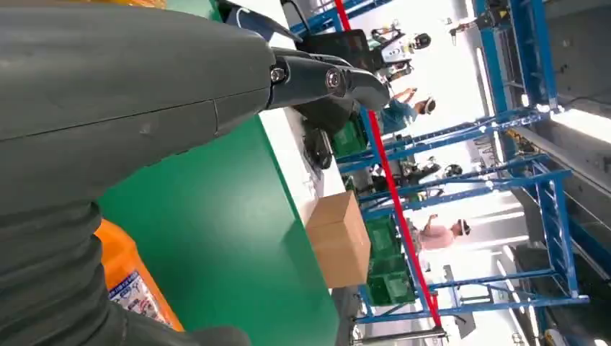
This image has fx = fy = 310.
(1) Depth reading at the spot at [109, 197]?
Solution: 362 mm
